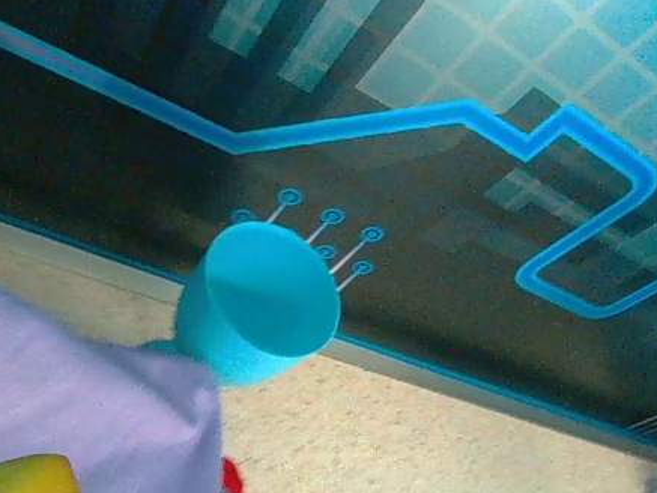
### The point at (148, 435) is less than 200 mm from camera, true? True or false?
False.

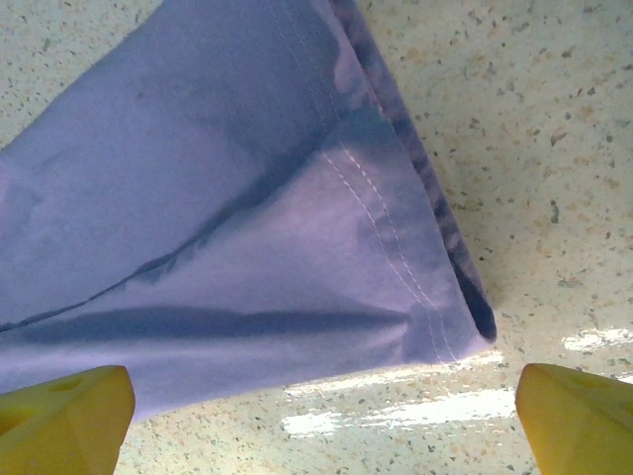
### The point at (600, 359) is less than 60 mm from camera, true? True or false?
False.

